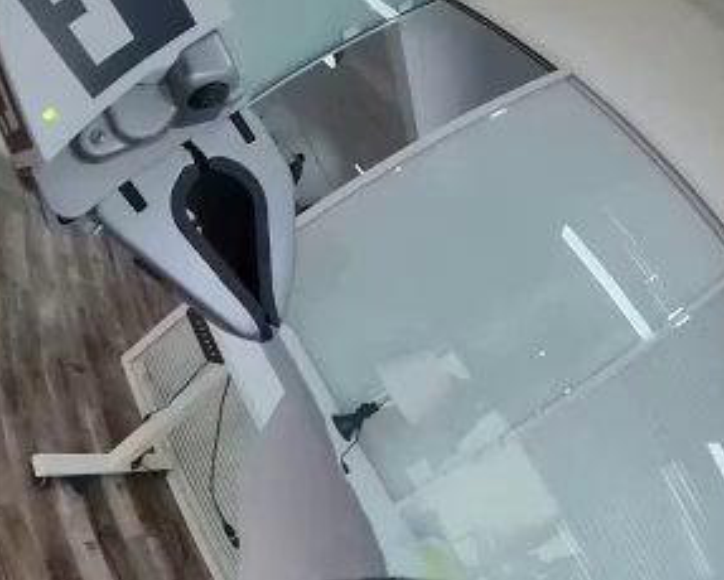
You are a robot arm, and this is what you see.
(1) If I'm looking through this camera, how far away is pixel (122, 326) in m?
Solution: 1.51 meters
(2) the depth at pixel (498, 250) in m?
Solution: 1.17 meters
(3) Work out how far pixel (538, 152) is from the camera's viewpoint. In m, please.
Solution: 1.26 meters
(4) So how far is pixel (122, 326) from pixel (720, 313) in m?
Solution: 2.22 meters
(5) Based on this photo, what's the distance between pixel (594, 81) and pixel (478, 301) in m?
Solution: 1.02 meters
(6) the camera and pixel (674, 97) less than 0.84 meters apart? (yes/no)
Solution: no
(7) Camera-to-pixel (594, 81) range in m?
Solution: 1.30 meters
